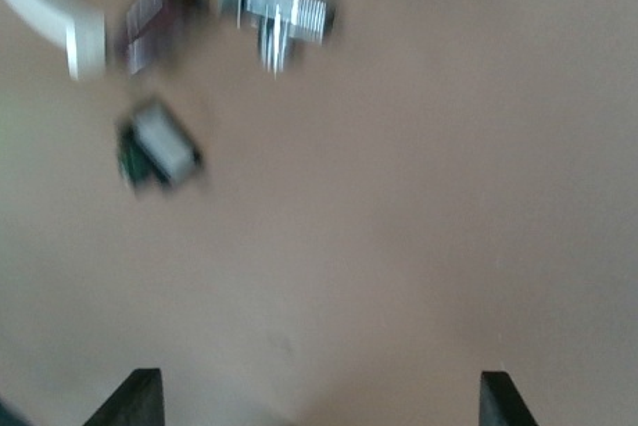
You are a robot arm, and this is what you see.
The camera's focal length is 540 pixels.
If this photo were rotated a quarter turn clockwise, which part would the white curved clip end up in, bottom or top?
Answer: top
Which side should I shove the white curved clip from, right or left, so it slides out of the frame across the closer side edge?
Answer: right
